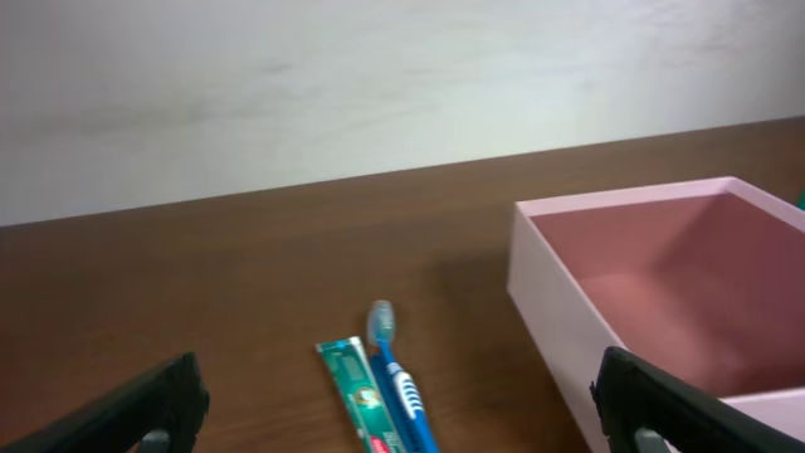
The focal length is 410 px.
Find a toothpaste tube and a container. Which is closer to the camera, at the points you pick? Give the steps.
Toothpaste tube: pixel (342, 352), depth ≈ 31.3 cm
Container: pixel (658, 268), depth ≈ 38.8 cm
Depths: 31.3 < 38.8
Closer to the camera: toothpaste tube
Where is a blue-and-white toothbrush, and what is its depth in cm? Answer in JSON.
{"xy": [381, 315], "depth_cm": 32.9}
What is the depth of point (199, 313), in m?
0.38
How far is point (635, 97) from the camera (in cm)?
65.2
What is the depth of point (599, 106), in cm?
64.8
